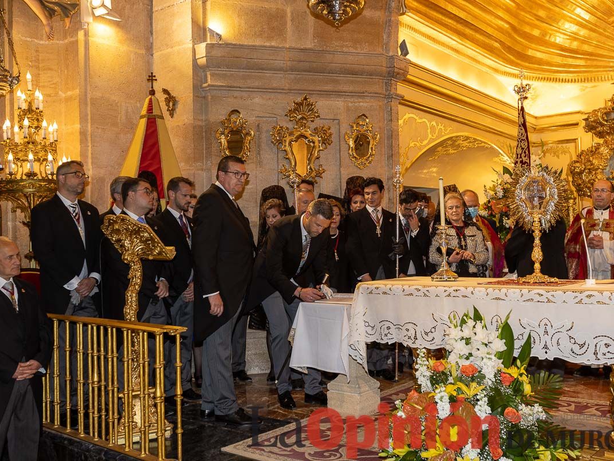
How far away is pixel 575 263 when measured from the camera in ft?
21.0

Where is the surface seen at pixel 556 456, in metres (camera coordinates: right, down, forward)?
(0.95, 0.86, 2.70)

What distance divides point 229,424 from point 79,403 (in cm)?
102

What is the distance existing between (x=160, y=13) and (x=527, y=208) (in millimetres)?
4970

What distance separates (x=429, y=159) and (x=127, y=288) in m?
7.87

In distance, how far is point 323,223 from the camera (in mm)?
5082

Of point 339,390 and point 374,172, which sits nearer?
point 339,390

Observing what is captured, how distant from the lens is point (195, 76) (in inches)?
293

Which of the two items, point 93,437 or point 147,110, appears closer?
point 93,437

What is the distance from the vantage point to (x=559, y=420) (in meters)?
4.78

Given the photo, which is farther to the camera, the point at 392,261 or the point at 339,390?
the point at 392,261

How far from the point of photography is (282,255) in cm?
540

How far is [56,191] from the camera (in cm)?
609

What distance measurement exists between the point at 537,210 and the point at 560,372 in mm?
2374

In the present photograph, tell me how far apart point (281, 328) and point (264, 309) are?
0.20 m

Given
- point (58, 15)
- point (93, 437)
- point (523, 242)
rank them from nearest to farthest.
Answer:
point (93, 437) → point (523, 242) → point (58, 15)

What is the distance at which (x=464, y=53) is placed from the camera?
12366 mm

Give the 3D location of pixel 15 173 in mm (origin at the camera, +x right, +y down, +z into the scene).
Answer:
(-2625, -516, 6419)

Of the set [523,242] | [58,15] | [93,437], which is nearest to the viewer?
[93,437]

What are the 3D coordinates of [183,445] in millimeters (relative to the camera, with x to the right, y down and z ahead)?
(-772, 1348, 4465)

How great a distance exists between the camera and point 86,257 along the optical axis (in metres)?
5.31

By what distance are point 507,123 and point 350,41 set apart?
6.30m

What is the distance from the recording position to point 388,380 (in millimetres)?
6320
